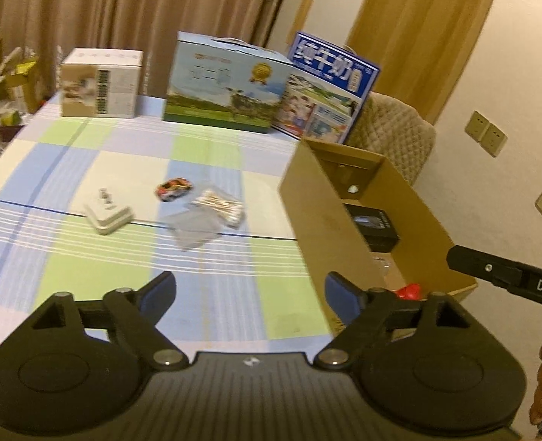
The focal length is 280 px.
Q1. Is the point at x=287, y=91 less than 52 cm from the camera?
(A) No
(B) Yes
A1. A

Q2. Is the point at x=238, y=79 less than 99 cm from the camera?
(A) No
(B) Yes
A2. B

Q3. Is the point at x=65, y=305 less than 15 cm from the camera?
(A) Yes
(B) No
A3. A

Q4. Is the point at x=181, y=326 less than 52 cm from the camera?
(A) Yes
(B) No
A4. A

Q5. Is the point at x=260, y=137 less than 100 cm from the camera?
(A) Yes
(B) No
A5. A

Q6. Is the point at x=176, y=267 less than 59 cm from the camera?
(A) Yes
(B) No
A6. A

